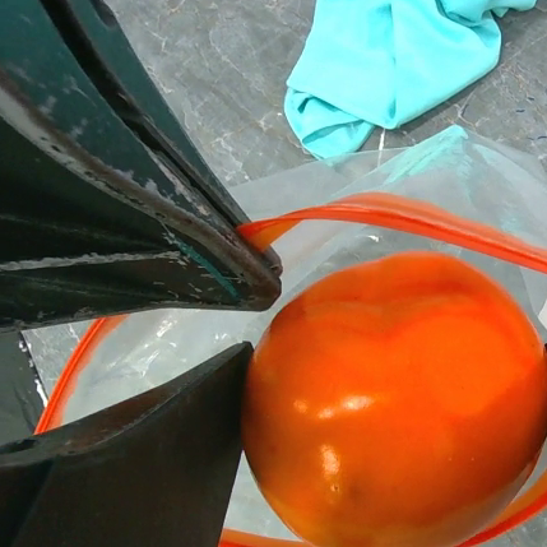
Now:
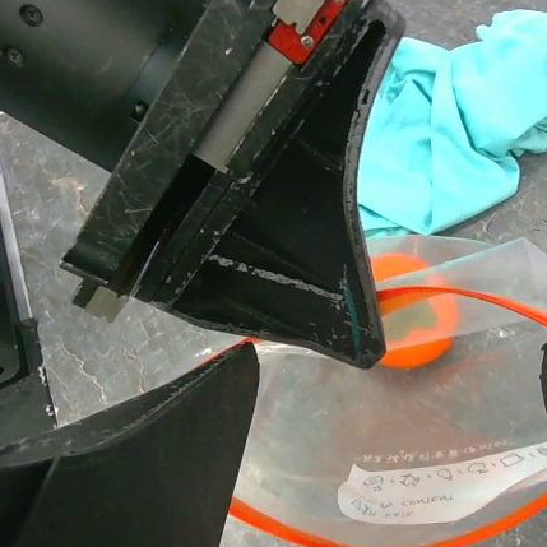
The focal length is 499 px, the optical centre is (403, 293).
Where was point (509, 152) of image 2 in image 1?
[489, 13]
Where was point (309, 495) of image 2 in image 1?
hidden
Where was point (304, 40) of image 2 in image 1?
moved
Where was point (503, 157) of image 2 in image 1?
[479, 21]
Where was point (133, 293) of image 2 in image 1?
moved
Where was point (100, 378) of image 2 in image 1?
hidden
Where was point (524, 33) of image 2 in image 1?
out of view
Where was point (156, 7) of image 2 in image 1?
moved
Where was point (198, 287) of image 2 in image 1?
moved
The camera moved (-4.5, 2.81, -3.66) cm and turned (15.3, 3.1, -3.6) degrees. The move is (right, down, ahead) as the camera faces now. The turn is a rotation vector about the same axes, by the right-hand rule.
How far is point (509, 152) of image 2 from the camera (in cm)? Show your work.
Match in image 1: (489, 13)
Lens distortion: small
Without the rotation = (489, 13) rotated by (-15.3, -3.1, 3.6) degrees = (466, 174)
Parallax in x = 466 − 509 = -43 px
Pixels from centre = 466 − 403 = 63 px
Depth = (focal length × move right − pixels from centre × move ahead) / parallax = (499 × (-4.5) − 63 × (-3.66)) / (-43) = (-2245.5 − (-230.58)) / (-43) = -2014.92 / (-43) = 46.9 cm
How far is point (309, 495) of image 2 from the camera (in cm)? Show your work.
Match in image 1: hidden, so can't triangulate
Estimated depth ≈ 34.4 cm
